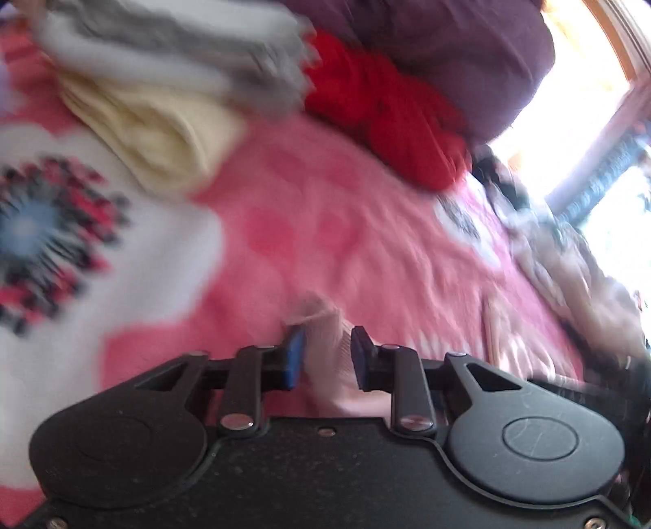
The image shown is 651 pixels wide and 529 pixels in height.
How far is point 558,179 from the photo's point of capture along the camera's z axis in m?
1.82

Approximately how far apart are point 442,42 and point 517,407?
1.617 feet

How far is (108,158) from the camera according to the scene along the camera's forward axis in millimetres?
153

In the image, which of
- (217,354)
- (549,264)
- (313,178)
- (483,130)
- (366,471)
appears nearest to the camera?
(366,471)

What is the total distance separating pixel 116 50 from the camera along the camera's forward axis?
0.13 meters

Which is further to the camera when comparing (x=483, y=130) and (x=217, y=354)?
(x=483, y=130)

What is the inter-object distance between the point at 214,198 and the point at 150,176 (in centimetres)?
4.7

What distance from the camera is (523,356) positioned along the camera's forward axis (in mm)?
330

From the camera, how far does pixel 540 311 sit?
512 millimetres

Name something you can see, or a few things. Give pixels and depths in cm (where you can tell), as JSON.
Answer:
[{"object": "pink flowered blanket", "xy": [346, 228], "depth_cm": 26.3}, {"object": "pale pink garment", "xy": [330, 346]}, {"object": "red garment", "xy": [387, 106], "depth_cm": 39.3}]

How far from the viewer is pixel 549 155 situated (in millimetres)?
2060

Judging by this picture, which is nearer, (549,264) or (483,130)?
(483,130)

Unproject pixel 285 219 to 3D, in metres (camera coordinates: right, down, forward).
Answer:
(-0.031, -0.032, 0.224)

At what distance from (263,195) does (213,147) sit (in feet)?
0.21

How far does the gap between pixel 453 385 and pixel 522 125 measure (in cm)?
368.1

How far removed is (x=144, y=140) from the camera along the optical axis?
0.481 ft

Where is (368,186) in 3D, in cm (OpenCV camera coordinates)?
(4.7, -8.7, 33.9)

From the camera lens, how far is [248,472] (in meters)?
0.05
